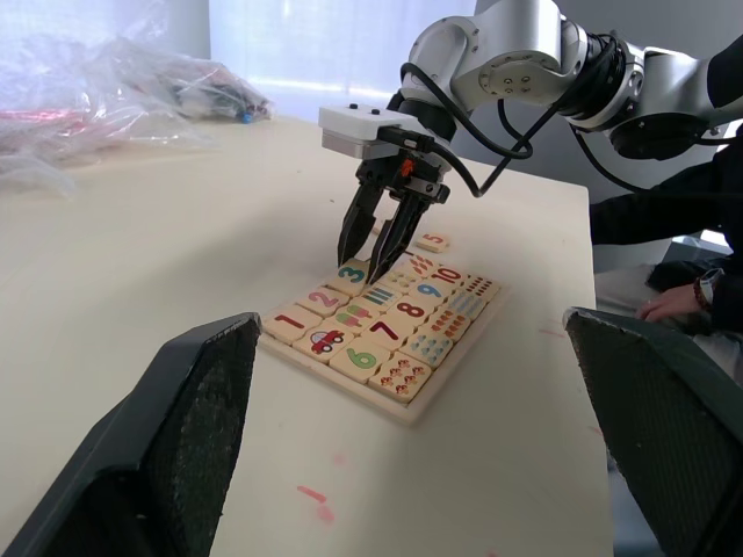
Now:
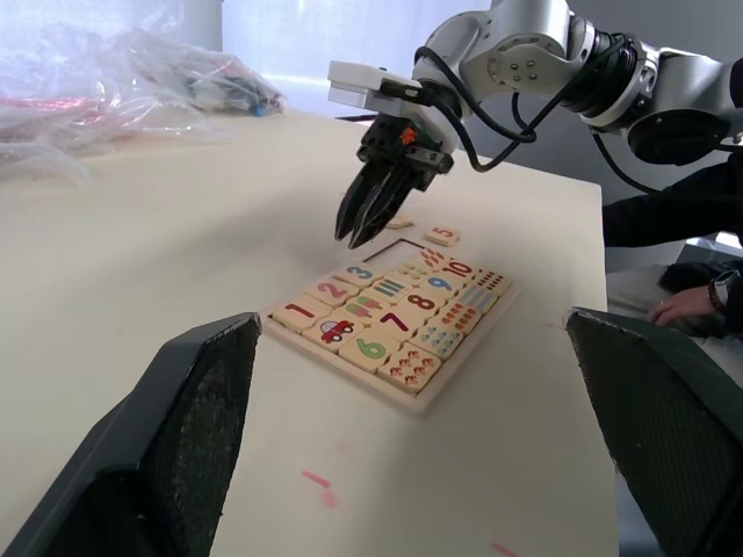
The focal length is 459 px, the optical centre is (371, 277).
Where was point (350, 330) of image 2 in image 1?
[340, 340]
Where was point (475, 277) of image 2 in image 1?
[464, 284]
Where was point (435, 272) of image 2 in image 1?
[424, 278]
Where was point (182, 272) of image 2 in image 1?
[171, 284]
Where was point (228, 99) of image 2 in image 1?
[214, 106]
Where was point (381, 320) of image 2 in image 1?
[371, 329]
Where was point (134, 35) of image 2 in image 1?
[118, 44]
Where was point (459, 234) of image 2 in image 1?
[448, 241]
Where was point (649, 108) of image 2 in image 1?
[635, 111]
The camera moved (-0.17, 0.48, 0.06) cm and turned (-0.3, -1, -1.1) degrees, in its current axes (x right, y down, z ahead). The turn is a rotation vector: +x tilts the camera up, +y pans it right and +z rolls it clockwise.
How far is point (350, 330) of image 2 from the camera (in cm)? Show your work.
In image 1: (340, 340)
Lens distortion: small
Without the rotation = (340, 340) rotated by (0.3, 1, 1.1) degrees = (347, 337)
Disparity in y = 337 - 330 = 7 px, too small to triangulate
Depth by eye ≈ 30.2 cm
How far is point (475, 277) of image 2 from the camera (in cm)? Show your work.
In image 1: (464, 284)
Lens distortion: small
Without the rotation = (464, 284) rotated by (0.3, 1, 1.1) degrees = (472, 283)
Disparity in y = 283 - 277 = 6 px, too small to triangulate
Depth by eye ≈ 39.1 cm
